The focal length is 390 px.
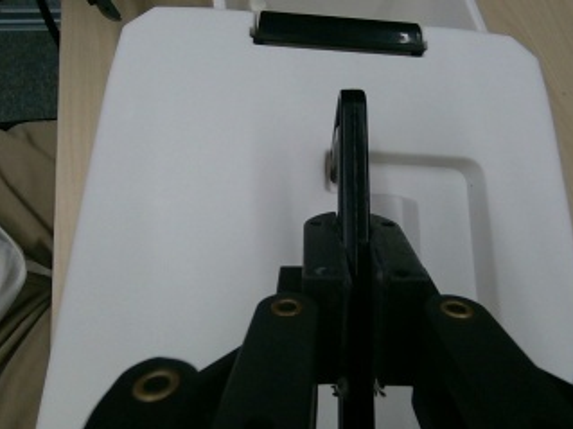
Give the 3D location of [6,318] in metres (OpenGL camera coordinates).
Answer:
(-0.267, -0.099, -0.385)

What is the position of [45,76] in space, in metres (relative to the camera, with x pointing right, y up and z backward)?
(-0.674, 0.389, -1.129)

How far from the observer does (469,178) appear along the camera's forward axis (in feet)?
0.446

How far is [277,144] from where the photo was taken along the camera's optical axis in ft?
0.430

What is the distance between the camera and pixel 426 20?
323 millimetres

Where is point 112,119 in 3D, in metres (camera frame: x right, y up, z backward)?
(-0.056, 0.031, -0.128)

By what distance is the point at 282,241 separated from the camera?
118mm

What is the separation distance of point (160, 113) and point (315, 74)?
0.185ft

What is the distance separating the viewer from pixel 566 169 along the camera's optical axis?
37.9cm

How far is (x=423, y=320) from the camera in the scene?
69 mm

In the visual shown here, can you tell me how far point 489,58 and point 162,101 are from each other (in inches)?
5.05

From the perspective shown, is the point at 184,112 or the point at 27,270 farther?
the point at 27,270

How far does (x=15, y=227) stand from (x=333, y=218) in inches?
16.77

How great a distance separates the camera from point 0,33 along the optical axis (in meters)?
1.174

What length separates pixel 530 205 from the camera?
12.8cm

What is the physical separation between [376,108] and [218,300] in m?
0.087

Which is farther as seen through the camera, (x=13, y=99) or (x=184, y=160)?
(x=13, y=99)

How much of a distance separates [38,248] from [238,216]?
0.391 meters

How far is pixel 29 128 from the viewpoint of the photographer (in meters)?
0.453

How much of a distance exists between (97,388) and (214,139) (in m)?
0.078

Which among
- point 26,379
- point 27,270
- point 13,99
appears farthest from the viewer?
point 13,99

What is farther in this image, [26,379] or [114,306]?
[26,379]

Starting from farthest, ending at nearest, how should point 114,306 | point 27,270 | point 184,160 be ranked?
1. point 27,270
2. point 184,160
3. point 114,306
